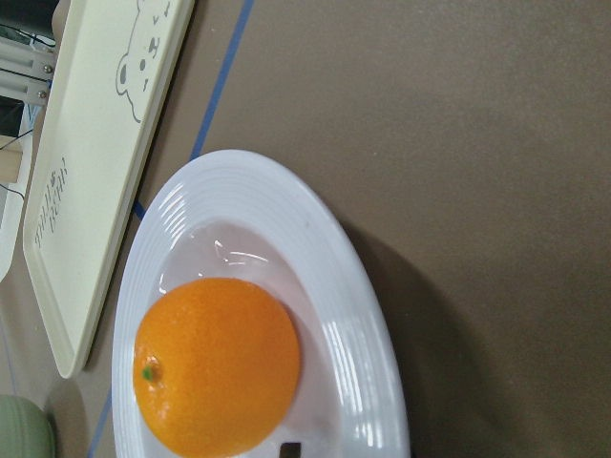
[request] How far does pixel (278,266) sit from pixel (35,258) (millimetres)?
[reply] 479 mm.
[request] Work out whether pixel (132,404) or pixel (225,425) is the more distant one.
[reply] Pixel (132,404).
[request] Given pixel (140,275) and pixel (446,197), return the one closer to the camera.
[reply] Pixel (446,197).
